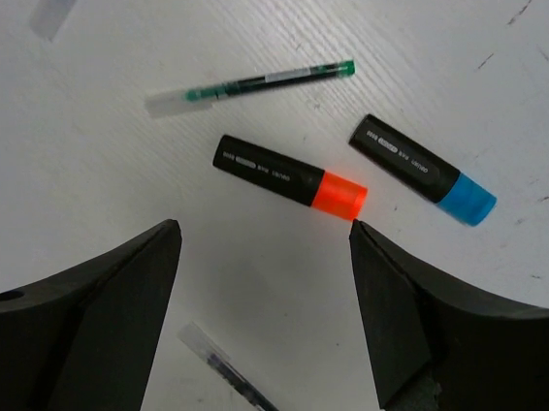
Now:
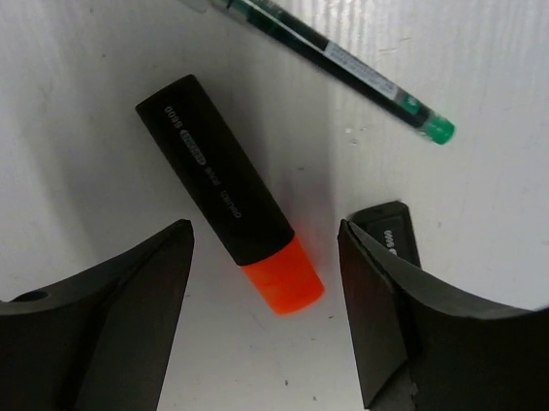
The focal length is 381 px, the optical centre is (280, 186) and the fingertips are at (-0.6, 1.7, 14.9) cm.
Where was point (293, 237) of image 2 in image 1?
[324, 174]
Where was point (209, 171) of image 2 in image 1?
[260, 167]
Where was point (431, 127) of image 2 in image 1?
[341, 70]
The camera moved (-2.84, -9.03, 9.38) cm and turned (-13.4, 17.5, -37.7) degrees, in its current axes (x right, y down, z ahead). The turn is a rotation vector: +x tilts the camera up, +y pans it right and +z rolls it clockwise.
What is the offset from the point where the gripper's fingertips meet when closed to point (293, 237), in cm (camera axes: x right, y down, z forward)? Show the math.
Same point in image 1: (324, 174)
Lens distortion: small
Corrected for the turn = (324, 174) rotated by (13.4, -17.5, 37.7) degrees = (242, 81)
Parallax in y = 81 − 237 = -156 px
Pixels from centre = 81 − 186 = -105 px
Depth = (focal length × move down − pixels from centre × move ahead) / parallax = (381 × (-9.03) − (-105) × 9.38) / (-156) = (-3440.43 − (-984.9)) / (-156) = -2455.53 / (-156) = 15.7 cm
Right of the camera = (x − centre x) × depth / focal length = (293 − 280) × 15.7 / 381 = 0.5 cm
Down from the camera = (y − centre y) × depth / focal length = (237 − 186) × 15.7 / 381 = 2.1 cm
Offset = (right, down, depth) − fingertips = (0.5, 2.1, 15.7) − (-0.6, 1.7, 14.9) = (1.1, 0.4, 0.8) cm
Between the fingers? yes
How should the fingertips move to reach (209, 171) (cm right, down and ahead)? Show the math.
Same point in image 1: (260, 167)
Lens distortion: small
Corrected for the turn = (260, 167) rotated by (13.4, -17.5, 37.7) degrees = (191, 28)
Parallax in y = 28 − 171 = -143 px
Pixels from centre = 28 − 186 = -158 px
Depth = (focal length × move down − pixels from centre × move ahead) / parallax = (381 × (-9.03) − (-158) × 9.38) / (-143) = (-3440.43 − (-1482.04)) / (-143) = -1958.39 / (-143) = 13.7 cm
Right of the camera = (x − centre x) × depth / focal length = (209 − 280) × 13.7 / 381 = -2.6 cm
Down from the camera = (y − centre y) × depth / focal length = (171 − 186) × 13.7 / 381 = -0.5 cm
Offset = (right, down, depth) − fingertips = (-2.6, -0.5, 13.7) − (-0.6, 1.7, 14.9) = (-2.0, -2.2, -1.2) cm
Between the fingers? no
